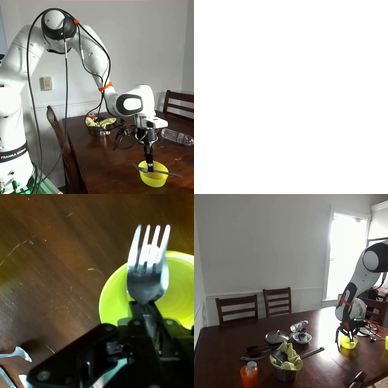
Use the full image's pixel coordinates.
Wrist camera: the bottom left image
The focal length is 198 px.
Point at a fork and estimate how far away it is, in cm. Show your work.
Pixel: (144, 280)
Edges: (126, 263), (167, 265)
Size in pixels = sqrt((167 - 126)^2 + (265 - 263)^2) = 41 px
True size ≈ 3.3 cm
Distance from the camera = focal length * true size / size in pixels = 198 * 3.3 / 41 = 15.9 cm
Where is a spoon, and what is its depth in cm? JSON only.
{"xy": [165, 275], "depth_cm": 16.4}
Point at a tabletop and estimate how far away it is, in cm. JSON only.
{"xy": [59, 264], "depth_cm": 23.0}
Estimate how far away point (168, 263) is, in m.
0.196
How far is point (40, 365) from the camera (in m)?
0.090
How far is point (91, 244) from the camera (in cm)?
20.9
